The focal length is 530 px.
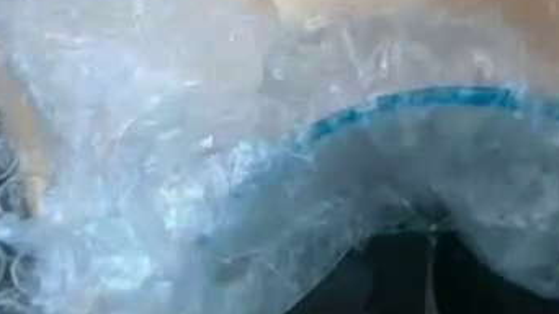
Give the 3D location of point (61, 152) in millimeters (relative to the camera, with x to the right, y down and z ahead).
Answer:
(-75, -2, 201)

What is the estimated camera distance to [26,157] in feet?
0.678

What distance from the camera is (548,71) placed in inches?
5.90

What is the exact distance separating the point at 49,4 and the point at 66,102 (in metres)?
0.038

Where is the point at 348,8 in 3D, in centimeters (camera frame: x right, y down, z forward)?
(2.4, -5.2, 18.1)

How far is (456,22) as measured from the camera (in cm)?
16.4

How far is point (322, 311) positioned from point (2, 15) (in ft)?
0.633

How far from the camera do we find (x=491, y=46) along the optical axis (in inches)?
6.24

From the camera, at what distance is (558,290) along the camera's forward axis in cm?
6.1

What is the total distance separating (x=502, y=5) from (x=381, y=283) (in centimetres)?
12.6

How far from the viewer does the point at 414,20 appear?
0.560ft

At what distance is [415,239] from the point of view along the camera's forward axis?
0.079m

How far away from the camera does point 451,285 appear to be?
0.275 feet

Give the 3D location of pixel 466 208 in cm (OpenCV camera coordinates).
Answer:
(3.3, 0.9, 9.1)

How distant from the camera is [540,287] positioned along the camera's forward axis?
0.202 ft
